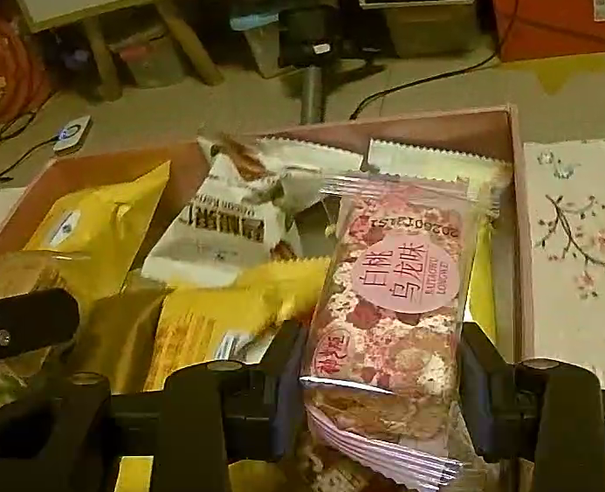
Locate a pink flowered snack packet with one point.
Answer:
(394, 308)

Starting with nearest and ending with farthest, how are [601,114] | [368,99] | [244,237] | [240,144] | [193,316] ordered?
1. [193,316]
2. [244,237]
3. [240,144]
4. [601,114]
5. [368,99]

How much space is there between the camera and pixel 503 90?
0.889 metres

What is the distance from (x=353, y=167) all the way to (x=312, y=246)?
0.127ft

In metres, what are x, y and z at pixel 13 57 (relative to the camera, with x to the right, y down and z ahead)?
(-0.618, -0.376, 1.228)

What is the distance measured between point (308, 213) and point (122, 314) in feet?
0.301

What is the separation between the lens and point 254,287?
0.233 m

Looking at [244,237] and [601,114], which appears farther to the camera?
[601,114]

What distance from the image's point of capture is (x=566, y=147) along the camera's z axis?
11.73 inches

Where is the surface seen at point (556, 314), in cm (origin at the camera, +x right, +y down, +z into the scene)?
(9.6, 2.8, 23.5)

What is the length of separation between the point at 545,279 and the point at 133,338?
0.161 m

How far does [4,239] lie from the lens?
0.306 m

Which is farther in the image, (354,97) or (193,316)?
(354,97)

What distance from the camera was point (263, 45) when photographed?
1.035 m

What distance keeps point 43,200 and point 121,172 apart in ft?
0.158

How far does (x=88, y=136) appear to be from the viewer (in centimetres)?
113.7

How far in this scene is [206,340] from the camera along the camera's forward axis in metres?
0.211

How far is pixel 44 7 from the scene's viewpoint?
104.9 centimetres
